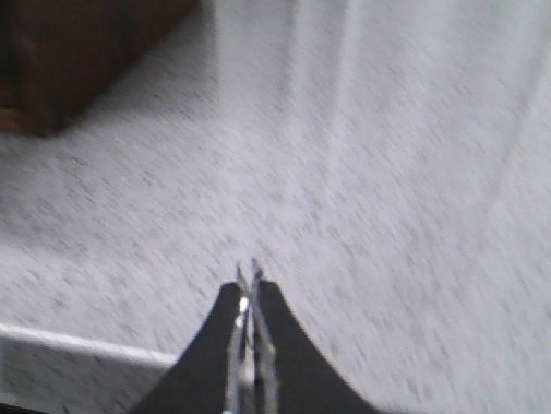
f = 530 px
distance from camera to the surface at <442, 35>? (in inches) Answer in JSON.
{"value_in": 17}

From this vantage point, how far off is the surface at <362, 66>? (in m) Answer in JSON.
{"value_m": 0.37}

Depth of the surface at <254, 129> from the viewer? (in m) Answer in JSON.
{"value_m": 0.30}

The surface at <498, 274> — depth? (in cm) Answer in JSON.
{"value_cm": 22}

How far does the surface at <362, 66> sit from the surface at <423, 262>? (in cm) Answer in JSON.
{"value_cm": 19}

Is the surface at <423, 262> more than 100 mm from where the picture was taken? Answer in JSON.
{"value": true}

